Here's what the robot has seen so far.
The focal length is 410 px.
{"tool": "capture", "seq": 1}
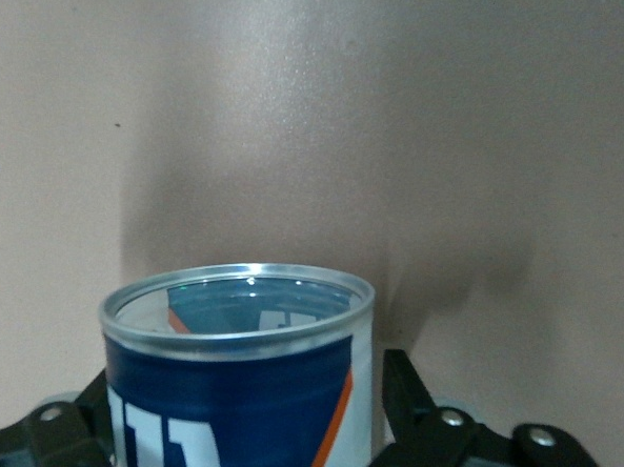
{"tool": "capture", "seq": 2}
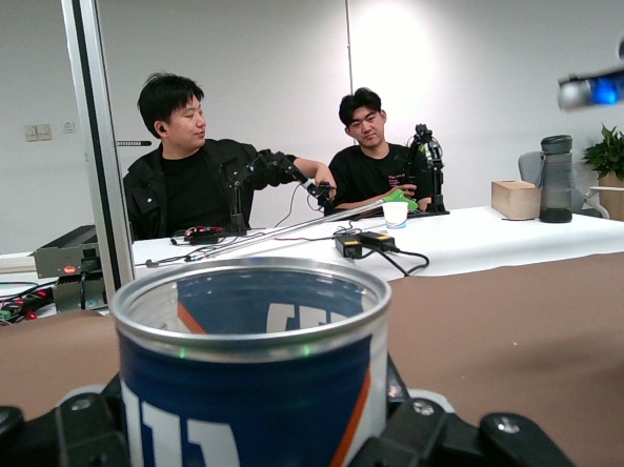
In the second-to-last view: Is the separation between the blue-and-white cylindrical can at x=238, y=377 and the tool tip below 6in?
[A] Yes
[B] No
[A] Yes

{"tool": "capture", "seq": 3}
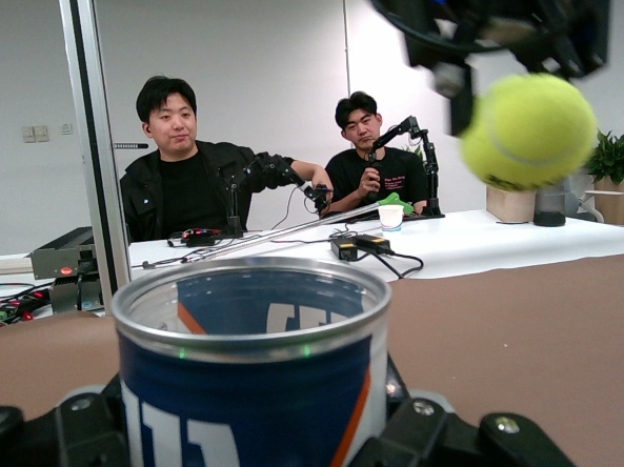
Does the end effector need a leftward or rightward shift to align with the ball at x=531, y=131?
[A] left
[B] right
[B] right

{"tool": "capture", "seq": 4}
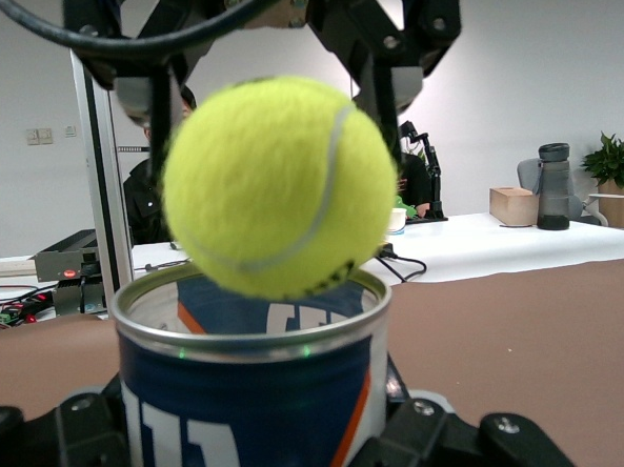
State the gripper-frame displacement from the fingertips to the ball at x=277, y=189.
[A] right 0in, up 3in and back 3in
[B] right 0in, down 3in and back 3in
[A] right 0in, up 3in and back 3in

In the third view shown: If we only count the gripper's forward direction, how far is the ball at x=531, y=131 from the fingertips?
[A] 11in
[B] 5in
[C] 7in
[C] 7in

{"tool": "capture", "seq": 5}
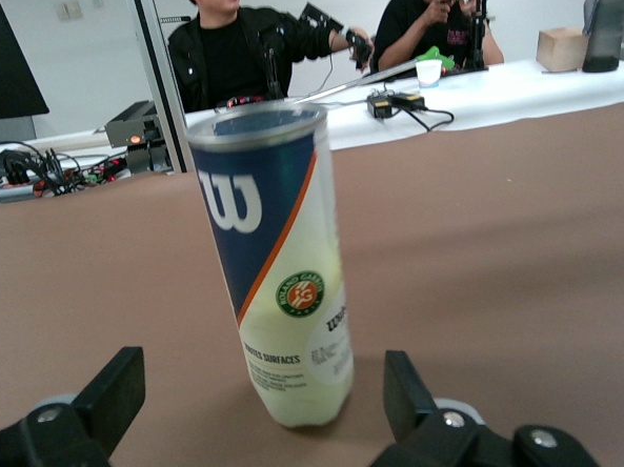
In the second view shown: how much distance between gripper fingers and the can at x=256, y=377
3in.

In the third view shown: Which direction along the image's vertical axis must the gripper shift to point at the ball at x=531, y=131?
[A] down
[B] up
[B] up

